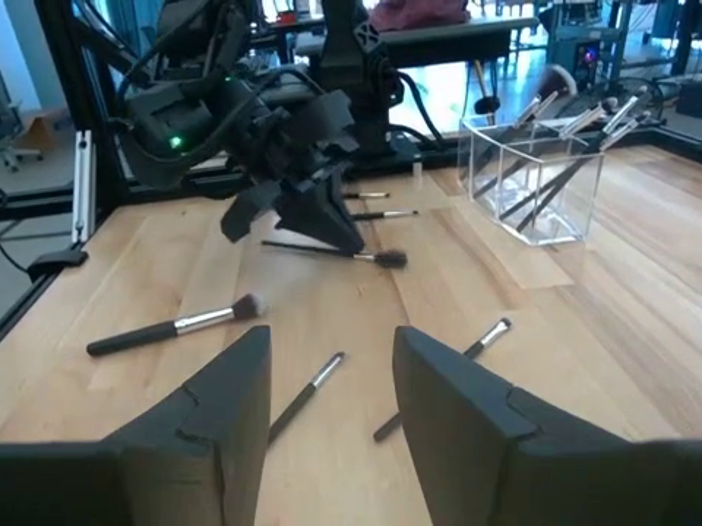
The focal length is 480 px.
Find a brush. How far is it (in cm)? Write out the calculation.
Position in the image: (247, 307)
Edges: (91, 355), (263, 302)
Apparent size = sqrt((263 - 91)^2 + (355 - 302)^2) = 180 px
Real size: about 13.6 cm
Depth = focal length * real size / apparent size = 480 * 13.6 / 180 = 36.3 cm
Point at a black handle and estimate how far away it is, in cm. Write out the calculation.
Position in the image: (160, 330)
Edges: (88, 352), (174, 328)
Apparent size = sqrt((174 - 88)^2 + (352 - 328)^2) = 89 px
Real size: about 6.6 cm
Depth = focal length * real size / apparent size = 480 * 6.6 / 89 = 35.6 cm
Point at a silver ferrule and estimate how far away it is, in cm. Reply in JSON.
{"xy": [202, 320], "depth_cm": 37.4}
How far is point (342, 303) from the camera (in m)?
0.382
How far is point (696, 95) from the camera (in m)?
3.277
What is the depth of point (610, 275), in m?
0.367
